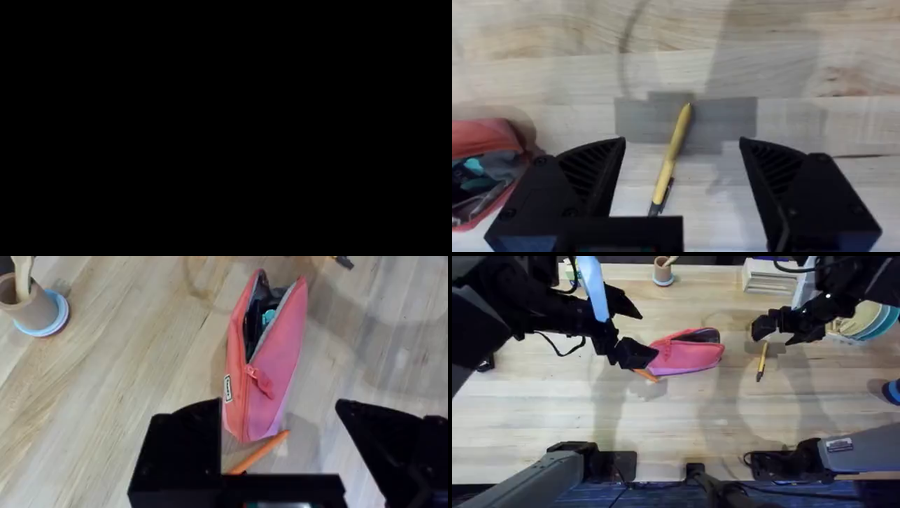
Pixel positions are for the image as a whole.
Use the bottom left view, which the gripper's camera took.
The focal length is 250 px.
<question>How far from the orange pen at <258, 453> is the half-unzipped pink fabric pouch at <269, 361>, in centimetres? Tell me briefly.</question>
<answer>Somewhere around 13.0 cm.</answer>
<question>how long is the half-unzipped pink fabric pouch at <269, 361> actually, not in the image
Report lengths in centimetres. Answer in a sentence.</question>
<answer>I'd say 22.6 cm.</answer>
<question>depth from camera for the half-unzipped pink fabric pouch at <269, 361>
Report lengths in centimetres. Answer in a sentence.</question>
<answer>It's roughly 31.5 cm from the lens.</answer>
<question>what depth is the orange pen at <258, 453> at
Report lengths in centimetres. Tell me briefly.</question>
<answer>Somewhere near 35.2 cm.</answer>
